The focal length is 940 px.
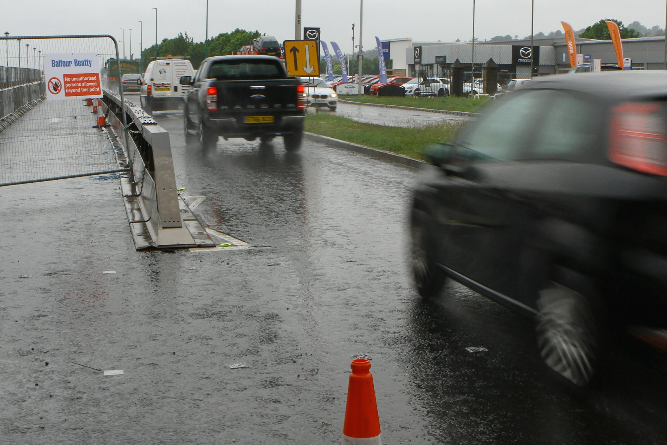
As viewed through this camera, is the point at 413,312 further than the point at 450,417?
Yes

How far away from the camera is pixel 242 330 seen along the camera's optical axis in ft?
19.9

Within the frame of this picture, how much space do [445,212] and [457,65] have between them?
2091 inches

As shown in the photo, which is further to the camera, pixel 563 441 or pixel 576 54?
pixel 576 54

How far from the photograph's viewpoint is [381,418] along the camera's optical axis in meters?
4.47

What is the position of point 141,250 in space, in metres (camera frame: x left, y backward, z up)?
(1.79, -8.79, -0.26)

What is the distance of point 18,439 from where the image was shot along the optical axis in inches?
168

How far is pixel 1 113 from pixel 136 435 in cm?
2239

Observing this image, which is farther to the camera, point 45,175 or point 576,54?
point 576,54

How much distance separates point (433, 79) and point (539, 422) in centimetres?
7008

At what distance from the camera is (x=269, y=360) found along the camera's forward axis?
542 cm

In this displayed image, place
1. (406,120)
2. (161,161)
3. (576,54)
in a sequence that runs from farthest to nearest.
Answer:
1. (576,54)
2. (406,120)
3. (161,161)

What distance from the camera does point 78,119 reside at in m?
28.8

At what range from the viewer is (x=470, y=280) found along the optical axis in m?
5.69

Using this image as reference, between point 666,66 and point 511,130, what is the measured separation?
71.3 metres

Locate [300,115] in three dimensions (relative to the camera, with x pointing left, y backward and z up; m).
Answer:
(0.68, -19.10, 2.17)

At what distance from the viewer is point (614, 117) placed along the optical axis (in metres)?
4.63

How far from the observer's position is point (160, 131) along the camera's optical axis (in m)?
10.00

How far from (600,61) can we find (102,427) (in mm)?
77520

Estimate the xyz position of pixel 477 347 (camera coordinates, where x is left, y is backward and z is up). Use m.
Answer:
(-0.84, -5.58, -0.73)

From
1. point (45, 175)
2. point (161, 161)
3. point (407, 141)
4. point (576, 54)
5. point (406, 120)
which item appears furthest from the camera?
point (576, 54)

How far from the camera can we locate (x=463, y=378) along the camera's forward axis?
505 cm

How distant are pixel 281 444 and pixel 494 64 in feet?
190
